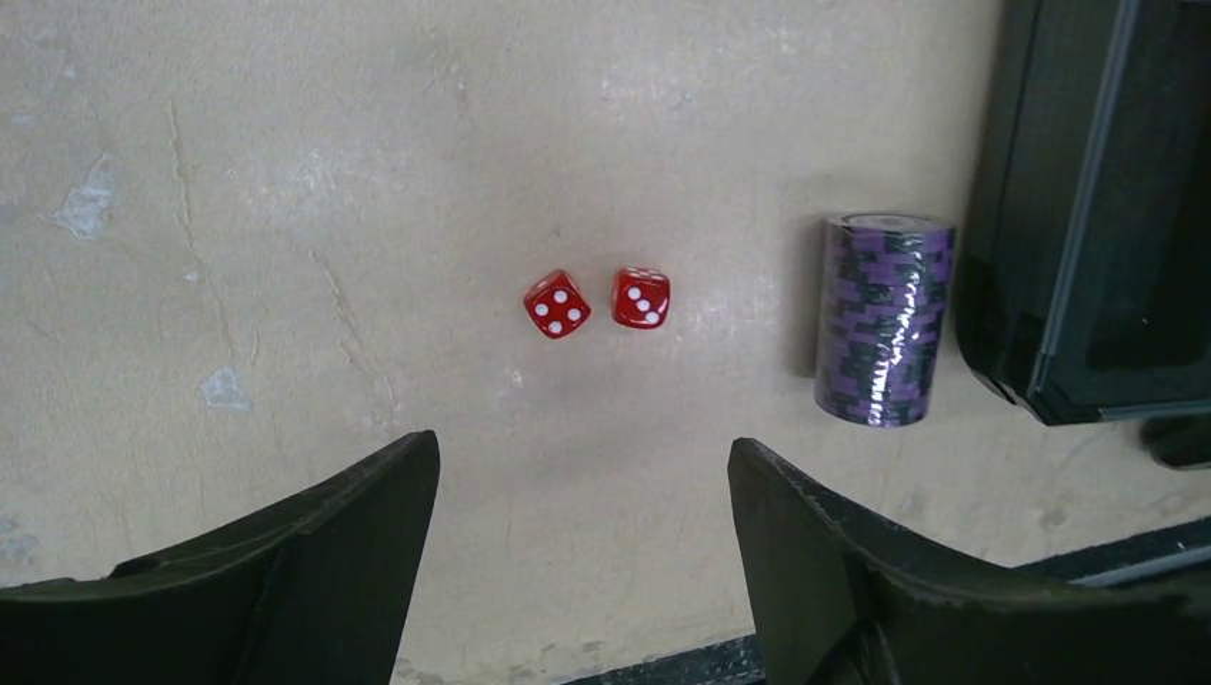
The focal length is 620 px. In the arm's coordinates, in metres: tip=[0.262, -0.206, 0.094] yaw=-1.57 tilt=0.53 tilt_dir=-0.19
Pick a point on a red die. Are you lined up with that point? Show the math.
Red die: at (557, 306)
Where the gripper would land: (566, 341)
Gap right in the image ≈ -0.004 m
Gap up in the image ≈ 0.018 m
Image right, in the arm's axes = (cos(yaw), sin(yaw)) = (cos(-1.57), sin(-1.57)) = (0.001, -1.000)
Image up, in the arm's axes = (-sin(yaw), cos(yaw)) = (1.000, 0.001)
Move = gap right × image right + gap up × image up = -0.004 × (0.001, -1.000) + 0.018 × (1.000, 0.001) = (0.018, 0.004) m
Target = tip + move = (0.262, -0.206) + (0.018, 0.004) = (0.280, -0.202) m
Distance to move = √(0.018² + 0.004²) = 0.018 m
Lined up (within 0.02 m)? 0.018 < 0.02, so yes
